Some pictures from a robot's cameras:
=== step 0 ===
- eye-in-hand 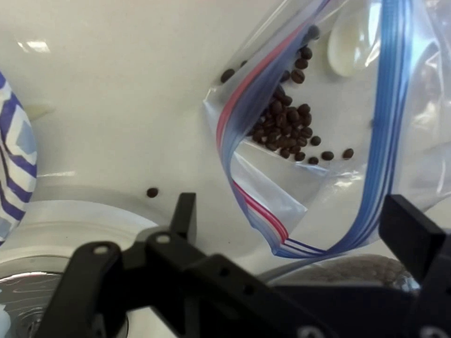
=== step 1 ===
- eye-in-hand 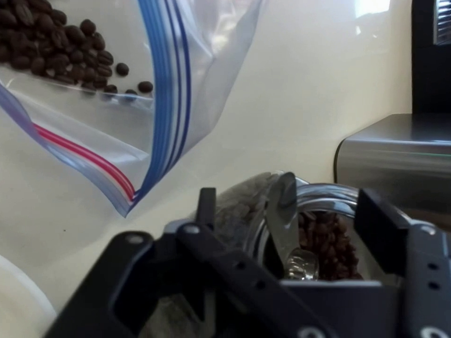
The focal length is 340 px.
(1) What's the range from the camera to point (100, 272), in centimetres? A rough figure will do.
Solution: Somewhere near 10cm.
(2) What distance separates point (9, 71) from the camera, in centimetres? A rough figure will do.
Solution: 18cm, roughly.
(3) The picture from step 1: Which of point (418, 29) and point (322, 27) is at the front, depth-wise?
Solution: Point (322, 27) is closest.
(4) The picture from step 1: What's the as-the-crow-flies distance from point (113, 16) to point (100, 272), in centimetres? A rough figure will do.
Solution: ~18cm
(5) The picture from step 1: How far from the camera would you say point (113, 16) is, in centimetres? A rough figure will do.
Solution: Looks like 22cm.
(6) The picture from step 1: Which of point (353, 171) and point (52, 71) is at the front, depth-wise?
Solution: Point (52, 71) is in front.
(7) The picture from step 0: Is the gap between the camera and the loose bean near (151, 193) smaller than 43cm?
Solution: Yes
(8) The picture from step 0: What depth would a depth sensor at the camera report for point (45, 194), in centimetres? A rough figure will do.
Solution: The camera is 22cm from point (45, 194).
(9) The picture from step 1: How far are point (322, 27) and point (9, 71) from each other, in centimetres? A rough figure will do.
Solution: I get 35cm.
